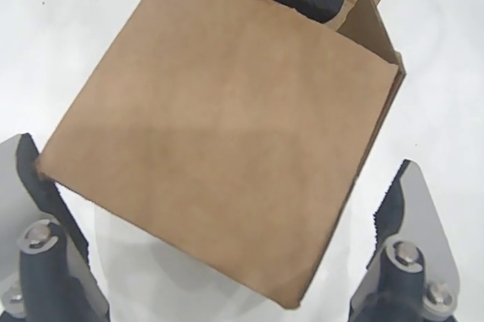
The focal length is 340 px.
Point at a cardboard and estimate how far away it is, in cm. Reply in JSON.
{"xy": [226, 123], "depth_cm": 9.8}
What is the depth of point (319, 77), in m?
0.103
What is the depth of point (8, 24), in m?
0.182
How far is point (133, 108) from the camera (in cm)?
9.7
